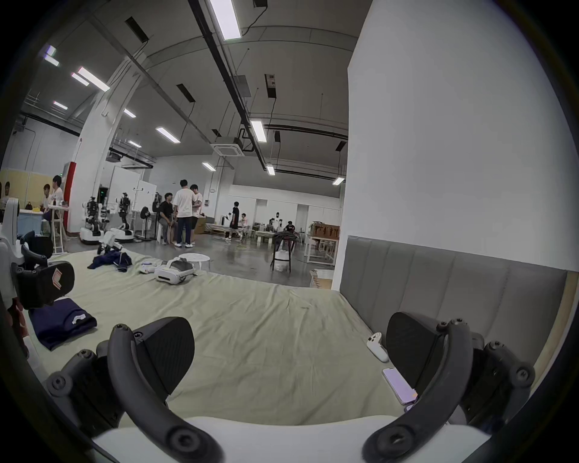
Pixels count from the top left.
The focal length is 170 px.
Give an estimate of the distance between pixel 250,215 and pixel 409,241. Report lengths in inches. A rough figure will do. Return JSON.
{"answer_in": 279}
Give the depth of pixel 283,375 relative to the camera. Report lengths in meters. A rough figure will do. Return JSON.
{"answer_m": 0.34}
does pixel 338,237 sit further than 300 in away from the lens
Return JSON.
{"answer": false}
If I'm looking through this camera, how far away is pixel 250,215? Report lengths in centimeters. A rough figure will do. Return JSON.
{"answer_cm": 726}
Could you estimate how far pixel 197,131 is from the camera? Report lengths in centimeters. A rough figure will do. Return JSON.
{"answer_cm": 537}
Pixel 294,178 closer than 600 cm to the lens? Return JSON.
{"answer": false}
